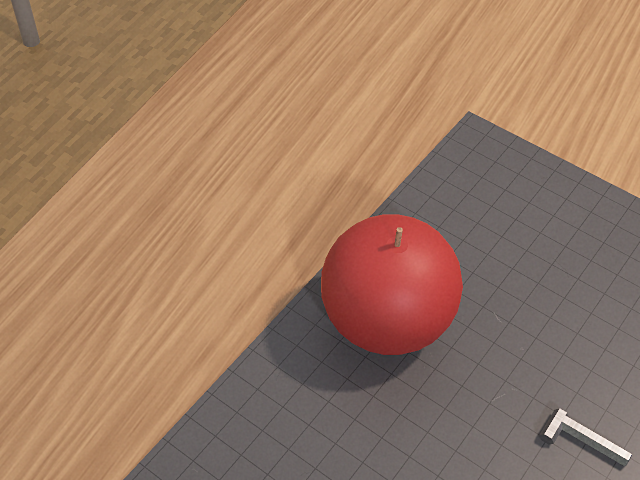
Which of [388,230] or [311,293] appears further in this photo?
[311,293]

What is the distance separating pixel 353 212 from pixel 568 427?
0.498 feet

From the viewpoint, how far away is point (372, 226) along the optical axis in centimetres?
39.8

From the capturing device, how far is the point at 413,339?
15.40 inches

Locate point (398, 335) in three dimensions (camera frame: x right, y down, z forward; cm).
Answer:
(3.3, 4.0, 38.8)

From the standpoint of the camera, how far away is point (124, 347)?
1.386 ft

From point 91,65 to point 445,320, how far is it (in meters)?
1.24

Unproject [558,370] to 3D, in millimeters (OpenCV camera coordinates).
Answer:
(108, 59, 420)

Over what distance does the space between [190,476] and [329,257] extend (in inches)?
4.29

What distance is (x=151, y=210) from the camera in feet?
1.55

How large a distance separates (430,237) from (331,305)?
51 mm

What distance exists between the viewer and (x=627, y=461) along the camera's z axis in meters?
0.39

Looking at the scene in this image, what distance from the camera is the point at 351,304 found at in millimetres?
388

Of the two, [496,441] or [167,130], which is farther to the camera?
[167,130]

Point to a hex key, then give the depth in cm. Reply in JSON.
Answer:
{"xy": [583, 435], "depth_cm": 39.4}

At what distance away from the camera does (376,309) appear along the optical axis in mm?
383

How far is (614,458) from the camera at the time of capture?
0.39 meters

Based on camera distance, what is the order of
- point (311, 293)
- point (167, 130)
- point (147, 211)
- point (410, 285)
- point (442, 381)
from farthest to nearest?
point (167, 130)
point (147, 211)
point (311, 293)
point (442, 381)
point (410, 285)
